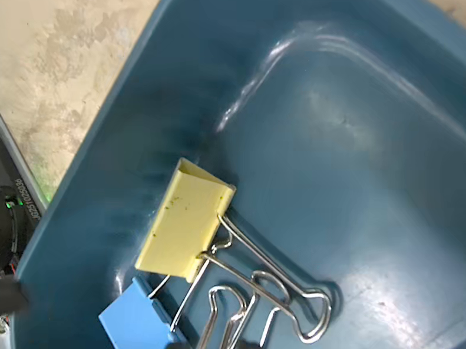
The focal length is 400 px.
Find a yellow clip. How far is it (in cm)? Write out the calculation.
Position in the image: (196, 199)
Endpoints: (165, 273), (208, 173)
Size in the image = sqrt((208 - 165)^2 + (273 - 173)^2) = 109 px
Actual size ≈ 5.3 cm
Distance = focal length * actual size / size in the image = 400 * 5.3 / 109 = 19.4 cm
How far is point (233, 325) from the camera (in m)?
0.20
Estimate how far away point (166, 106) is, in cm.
18.1
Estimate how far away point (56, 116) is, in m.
0.31
